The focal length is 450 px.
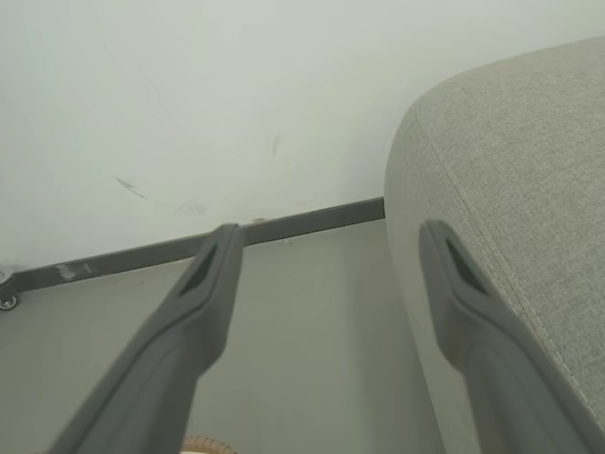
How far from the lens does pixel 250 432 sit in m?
0.582

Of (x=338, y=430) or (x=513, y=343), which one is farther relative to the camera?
(x=338, y=430)

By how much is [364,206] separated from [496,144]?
52.5 centimetres

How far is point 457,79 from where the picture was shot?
1.443ft

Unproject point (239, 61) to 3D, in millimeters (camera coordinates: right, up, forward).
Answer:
(-94, 248, 687)

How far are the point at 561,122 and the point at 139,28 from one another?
0.580m

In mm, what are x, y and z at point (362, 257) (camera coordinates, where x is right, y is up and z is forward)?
(107, -52, 798)

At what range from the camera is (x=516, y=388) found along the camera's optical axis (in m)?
0.070

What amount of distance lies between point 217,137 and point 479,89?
0.471 metres

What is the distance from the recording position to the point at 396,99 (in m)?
0.728

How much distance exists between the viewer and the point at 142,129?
29.43 inches

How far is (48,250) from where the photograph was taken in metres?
0.889

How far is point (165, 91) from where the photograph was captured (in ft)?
2.334

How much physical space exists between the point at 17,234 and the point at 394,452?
0.785 meters

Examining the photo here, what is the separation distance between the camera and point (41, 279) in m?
0.920

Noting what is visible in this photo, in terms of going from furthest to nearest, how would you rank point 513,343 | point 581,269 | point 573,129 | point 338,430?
point 338,430
point 573,129
point 581,269
point 513,343

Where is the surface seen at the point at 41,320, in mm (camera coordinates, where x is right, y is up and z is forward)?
(-499, -178, 846)

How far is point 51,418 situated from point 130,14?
1.987 ft

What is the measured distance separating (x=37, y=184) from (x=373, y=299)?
0.621 meters

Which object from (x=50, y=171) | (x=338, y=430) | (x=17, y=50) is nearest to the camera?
(x=338, y=430)

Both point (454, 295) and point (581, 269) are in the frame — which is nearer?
point (454, 295)

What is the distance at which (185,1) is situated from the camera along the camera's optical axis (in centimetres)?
63.9

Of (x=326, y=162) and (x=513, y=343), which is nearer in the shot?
(x=513, y=343)
